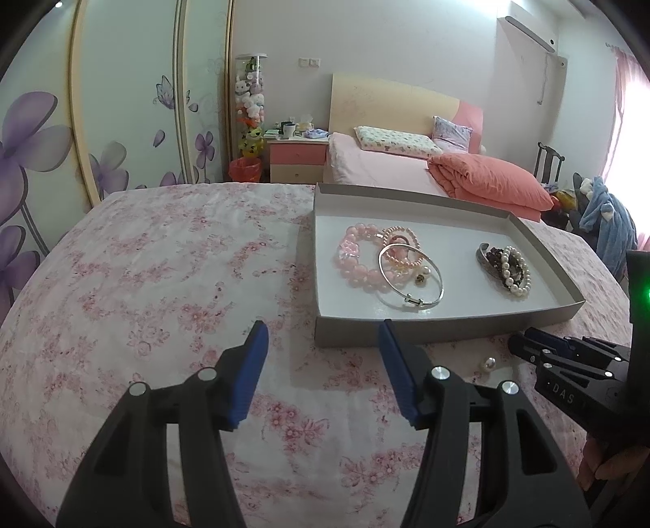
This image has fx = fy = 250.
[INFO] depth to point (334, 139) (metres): 1.8
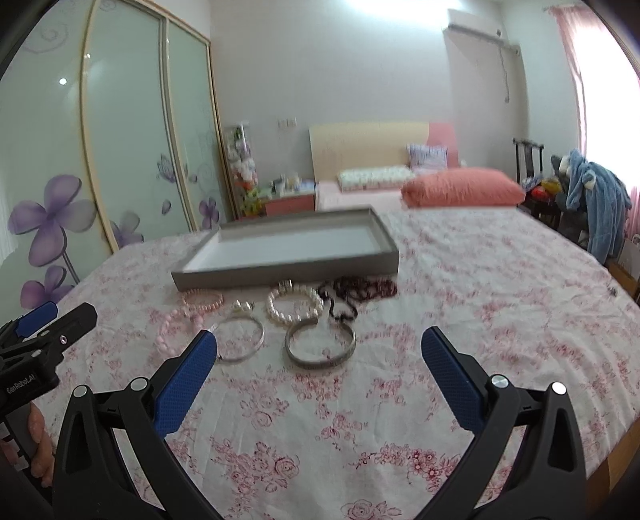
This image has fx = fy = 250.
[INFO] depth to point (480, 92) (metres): 1.8
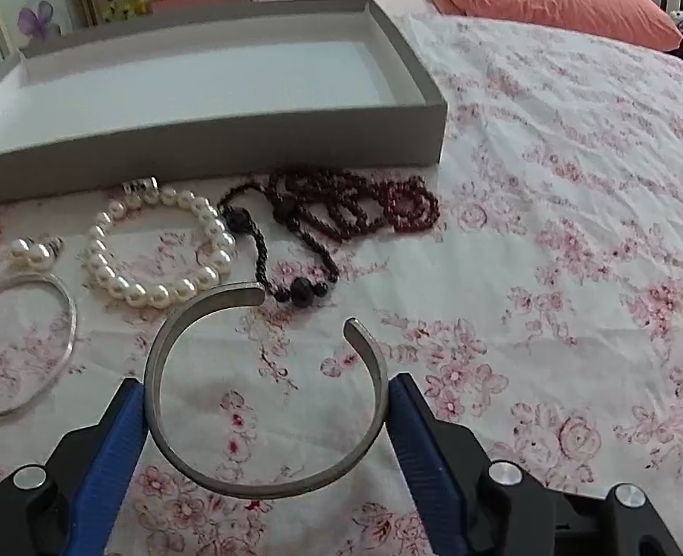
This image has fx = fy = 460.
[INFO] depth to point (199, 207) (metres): 0.2
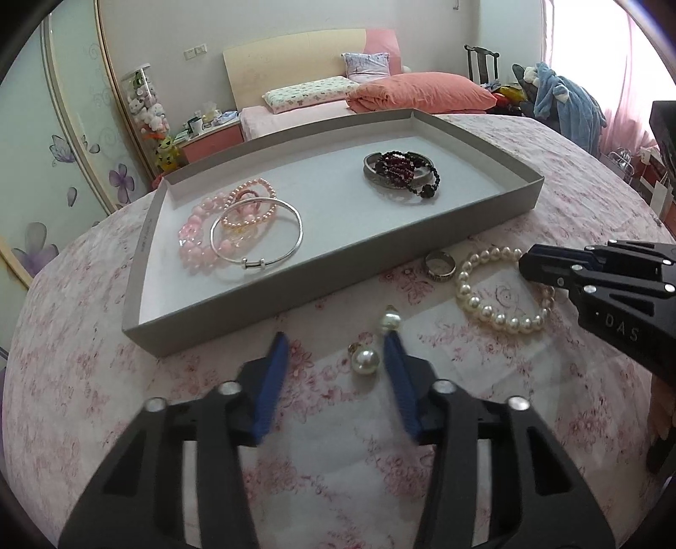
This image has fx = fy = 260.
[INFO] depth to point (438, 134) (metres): 0.3
